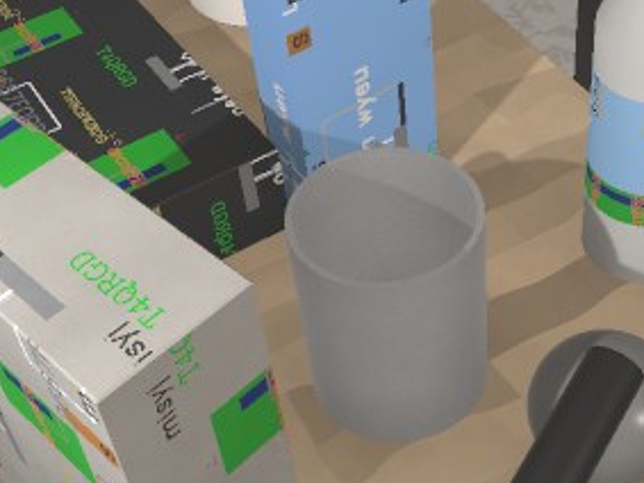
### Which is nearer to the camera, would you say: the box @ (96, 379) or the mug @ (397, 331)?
The box.

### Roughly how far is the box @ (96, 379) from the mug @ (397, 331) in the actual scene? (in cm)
19.4 centimeters.

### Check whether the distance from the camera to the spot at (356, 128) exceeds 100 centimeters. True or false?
False.

